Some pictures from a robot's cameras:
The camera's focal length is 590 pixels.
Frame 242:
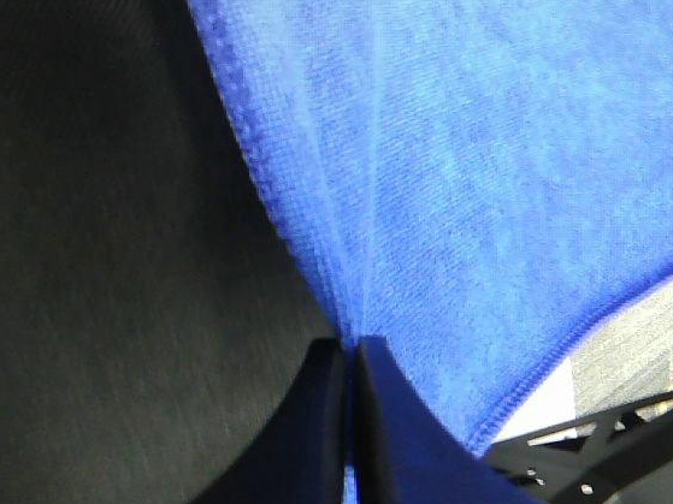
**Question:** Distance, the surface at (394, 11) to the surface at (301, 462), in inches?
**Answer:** 6.1

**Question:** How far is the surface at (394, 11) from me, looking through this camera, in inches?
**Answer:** 7.4

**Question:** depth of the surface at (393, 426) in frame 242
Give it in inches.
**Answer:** 3.3

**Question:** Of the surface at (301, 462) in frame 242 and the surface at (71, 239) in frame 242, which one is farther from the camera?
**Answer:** surface at (71, 239) in frame 242

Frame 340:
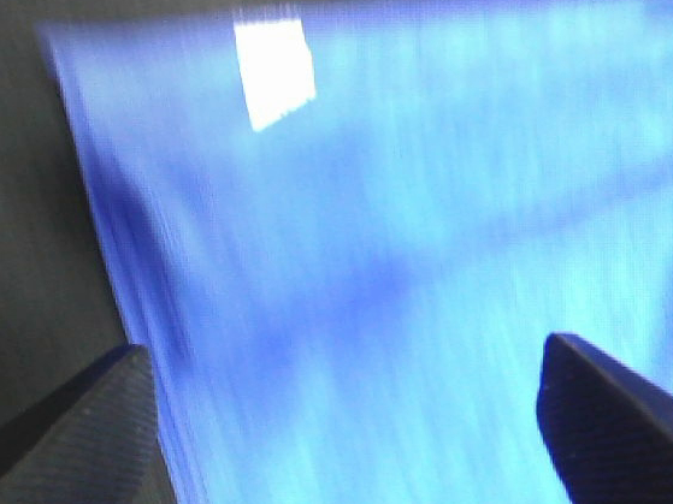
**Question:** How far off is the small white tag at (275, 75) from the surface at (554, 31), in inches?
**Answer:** 5.3

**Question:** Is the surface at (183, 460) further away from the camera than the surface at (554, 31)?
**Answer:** no

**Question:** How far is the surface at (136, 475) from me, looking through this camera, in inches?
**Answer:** 4.4

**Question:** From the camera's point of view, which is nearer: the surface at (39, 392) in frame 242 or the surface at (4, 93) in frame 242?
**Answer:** surface at (4, 93) in frame 242

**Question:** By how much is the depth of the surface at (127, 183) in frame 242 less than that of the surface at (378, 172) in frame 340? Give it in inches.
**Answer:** 2.1

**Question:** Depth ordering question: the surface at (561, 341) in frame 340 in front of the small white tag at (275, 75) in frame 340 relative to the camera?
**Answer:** yes

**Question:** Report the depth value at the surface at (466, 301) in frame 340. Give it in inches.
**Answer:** 9.0

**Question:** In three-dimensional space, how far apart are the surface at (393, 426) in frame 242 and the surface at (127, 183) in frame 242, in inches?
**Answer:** 4.5

